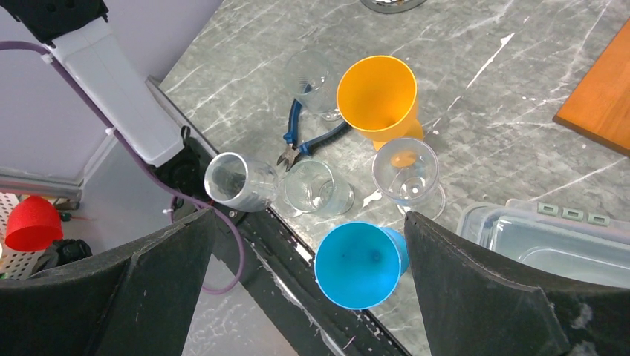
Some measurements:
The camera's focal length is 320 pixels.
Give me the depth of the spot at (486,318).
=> 7.5 centimetres
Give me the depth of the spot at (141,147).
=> 40.9 centimetres
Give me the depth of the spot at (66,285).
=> 6.3 centimetres
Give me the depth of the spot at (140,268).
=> 8.8 centimetres
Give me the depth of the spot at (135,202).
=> 64.5 centimetres
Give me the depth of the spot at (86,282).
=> 6.8 centimetres
